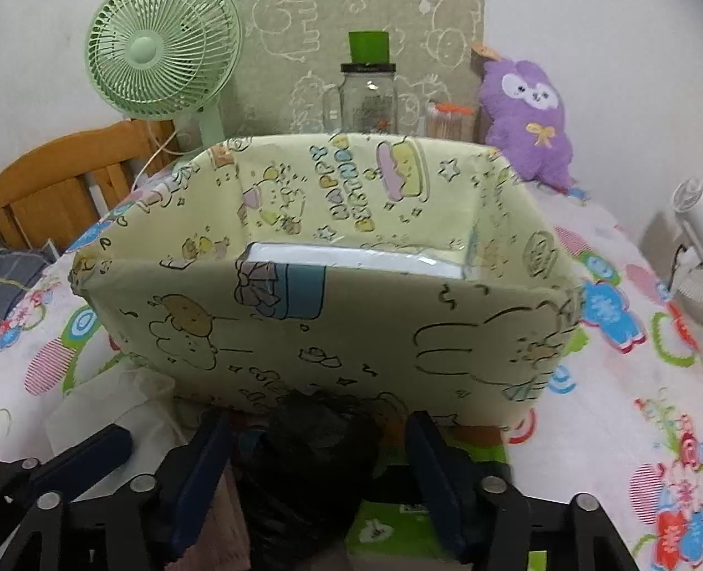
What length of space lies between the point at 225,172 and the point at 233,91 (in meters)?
0.417

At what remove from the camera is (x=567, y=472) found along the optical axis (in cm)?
13.1

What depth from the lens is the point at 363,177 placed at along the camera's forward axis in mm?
224

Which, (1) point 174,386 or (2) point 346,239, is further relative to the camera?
(2) point 346,239

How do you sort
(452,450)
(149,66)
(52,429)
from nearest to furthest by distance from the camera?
(452,450), (52,429), (149,66)

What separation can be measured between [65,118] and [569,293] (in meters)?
0.924

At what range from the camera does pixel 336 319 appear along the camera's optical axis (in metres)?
0.102

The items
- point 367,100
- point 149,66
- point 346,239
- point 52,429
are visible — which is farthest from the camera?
point 367,100

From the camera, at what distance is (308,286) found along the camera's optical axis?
96 millimetres

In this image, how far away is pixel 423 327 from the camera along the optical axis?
9.9 cm

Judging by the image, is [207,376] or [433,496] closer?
[433,496]

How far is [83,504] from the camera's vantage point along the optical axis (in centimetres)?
5.1

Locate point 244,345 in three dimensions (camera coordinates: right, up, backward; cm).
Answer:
(-3.9, -2.2, -11.9)

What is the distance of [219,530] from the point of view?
85 mm

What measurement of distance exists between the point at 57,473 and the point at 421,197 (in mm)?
246

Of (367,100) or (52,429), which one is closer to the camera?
(52,429)

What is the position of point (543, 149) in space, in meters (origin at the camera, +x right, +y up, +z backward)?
(0.263, 0.192, -0.387)

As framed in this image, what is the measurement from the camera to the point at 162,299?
4.28 inches

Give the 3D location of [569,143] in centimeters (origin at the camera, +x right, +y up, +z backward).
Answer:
(32.0, 21.6, -39.6)

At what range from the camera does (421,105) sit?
513mm

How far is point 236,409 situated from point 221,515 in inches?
2.86

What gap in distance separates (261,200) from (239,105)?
0.415 meters

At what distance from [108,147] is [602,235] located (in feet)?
2.798
